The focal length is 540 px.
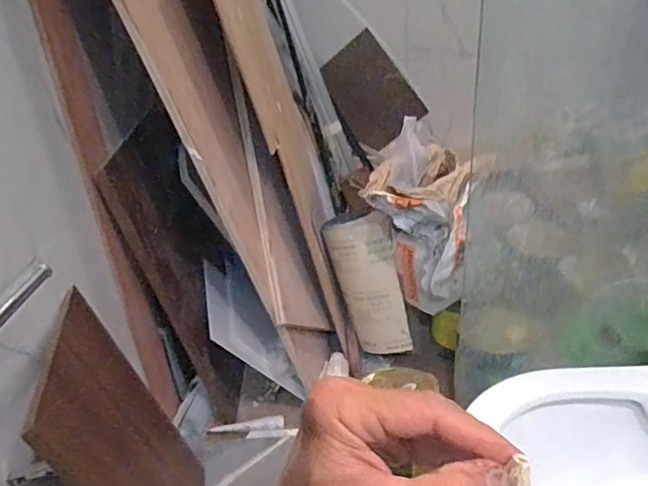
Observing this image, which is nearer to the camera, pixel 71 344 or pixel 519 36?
pixel 71 344

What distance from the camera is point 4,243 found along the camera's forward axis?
2.673 ft

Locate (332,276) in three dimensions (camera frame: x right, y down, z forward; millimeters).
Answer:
(23, 81, 1275)

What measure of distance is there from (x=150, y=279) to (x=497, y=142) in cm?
102.0

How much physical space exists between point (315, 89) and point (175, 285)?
29.98 inches

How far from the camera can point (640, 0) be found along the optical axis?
4.528 ft

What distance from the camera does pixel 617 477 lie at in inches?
26.39

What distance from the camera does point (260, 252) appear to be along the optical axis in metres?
1.054

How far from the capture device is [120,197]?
987 mm

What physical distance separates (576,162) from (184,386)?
114.4cm

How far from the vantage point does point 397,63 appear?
163.6 centimetres

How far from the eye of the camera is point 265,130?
1051mm

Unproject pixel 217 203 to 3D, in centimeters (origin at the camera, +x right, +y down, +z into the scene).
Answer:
(-17.9, -6.4, 95.5)

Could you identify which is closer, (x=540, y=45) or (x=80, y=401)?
(x=80, y=401)

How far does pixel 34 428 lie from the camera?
68.8cm

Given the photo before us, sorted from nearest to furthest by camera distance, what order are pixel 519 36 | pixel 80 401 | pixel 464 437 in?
1. pixel 464 437
2. pixel 80 401
3. pixel 519 36

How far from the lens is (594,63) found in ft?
4.812

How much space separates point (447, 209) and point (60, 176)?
2.205 ft

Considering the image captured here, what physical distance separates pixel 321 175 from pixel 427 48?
1.687ft

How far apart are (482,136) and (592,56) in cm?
35.9

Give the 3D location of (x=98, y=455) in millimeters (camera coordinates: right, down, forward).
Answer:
(-309, 295, 752)

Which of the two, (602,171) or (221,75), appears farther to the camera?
(602,171)

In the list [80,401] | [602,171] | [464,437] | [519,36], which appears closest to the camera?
[464,437]
